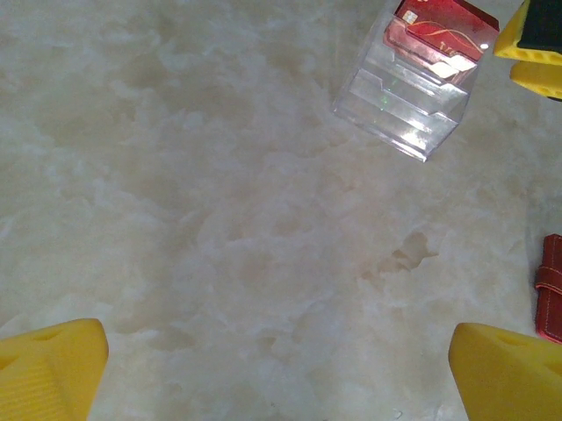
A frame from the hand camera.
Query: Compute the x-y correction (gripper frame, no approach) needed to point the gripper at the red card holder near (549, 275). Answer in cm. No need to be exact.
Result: 25 cm to the right and 11 cm down
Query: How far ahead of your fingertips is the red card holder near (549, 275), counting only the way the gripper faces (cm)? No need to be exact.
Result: about 19 cm
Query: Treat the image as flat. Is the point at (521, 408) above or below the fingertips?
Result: below
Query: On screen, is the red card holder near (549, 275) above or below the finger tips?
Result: above
